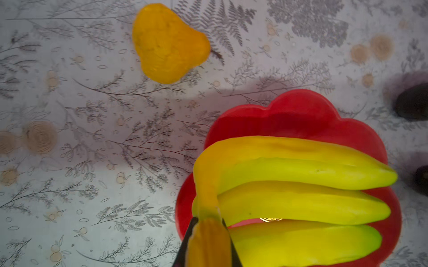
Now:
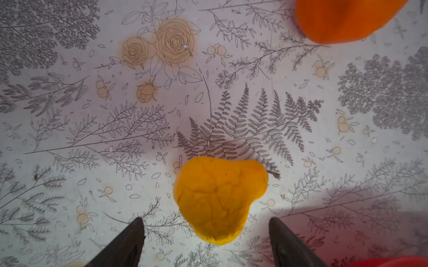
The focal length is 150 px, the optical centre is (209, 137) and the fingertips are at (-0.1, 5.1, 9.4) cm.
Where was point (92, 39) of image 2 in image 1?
out of view
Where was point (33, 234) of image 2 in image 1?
[2, 92]
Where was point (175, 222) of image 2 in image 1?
[136, 92]
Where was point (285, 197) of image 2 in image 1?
[228, 80]
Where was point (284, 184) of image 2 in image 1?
[227, 70]
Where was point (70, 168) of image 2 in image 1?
[46, 37]
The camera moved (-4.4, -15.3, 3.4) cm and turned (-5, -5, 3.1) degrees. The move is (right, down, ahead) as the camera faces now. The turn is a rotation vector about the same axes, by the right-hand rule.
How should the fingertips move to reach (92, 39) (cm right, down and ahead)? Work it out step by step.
Match in image 1: out of view, so can't triangulate
Estimated depth ≈ 14.9 cm
Right of the camera ≈ -11.7 cm
Down from the camera ≈ -9.1 cm
Offset = (right, down, depth) - fingertips = (-11.7, -9.1, 14.9) - (-0.1, 5.1, 9.4) = (-11.6, -14.2, 5.5) cm
Between the fingers? no
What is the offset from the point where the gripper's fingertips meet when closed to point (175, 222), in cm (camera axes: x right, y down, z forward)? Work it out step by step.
Match in image 1: (136, 92)
Lens distortion: small
Corrected for the turn = (136, 92) rotated by (5, 5, -3.1) degrees = (147, 83)
Shift in y = 83 - 222 = -139 px
Pixels from centre = 83 - 137 = -54 px
Depth = (focal length × move down - pixels from centre × move ahead) / shift = (150 × (-15.3) - (-54) × 3.4) / (-139) = (-2295 - (-183.6)) / (-139) = -2111.4 / (-139) = 15.2 cm
Right of the camera ≈ -3.5 cm
Down from the camera ≈ 8.0 cm
Offset = (right, down, depth) - fingertips = (-3.5, 8.0, 15.2) - (-0.1, 5.1, 9.4) = (-3.4, 2.9, 5.8) cm
Between the fingers? no
